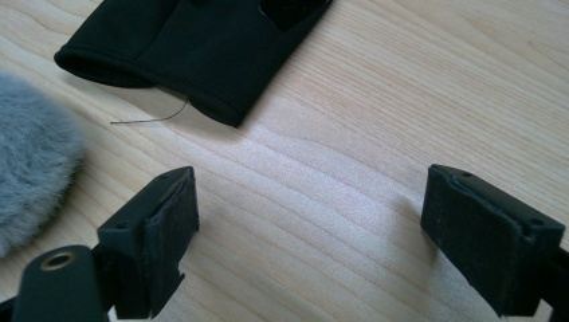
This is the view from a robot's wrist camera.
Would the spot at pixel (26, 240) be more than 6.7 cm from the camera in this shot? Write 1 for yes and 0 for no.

1

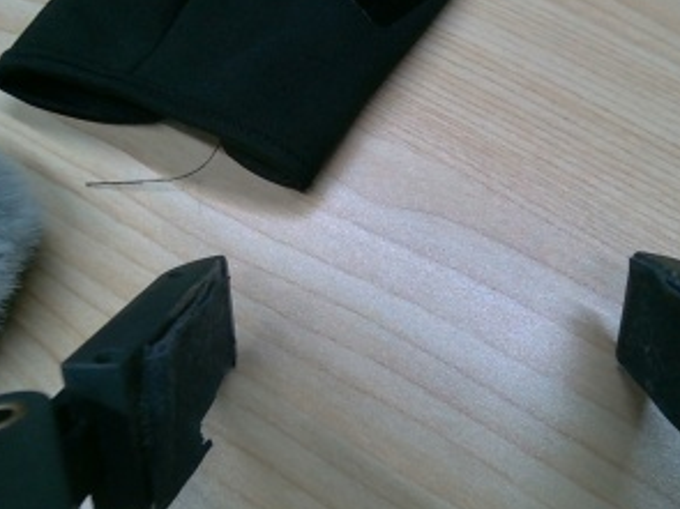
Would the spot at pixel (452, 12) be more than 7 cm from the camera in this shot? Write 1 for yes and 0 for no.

1

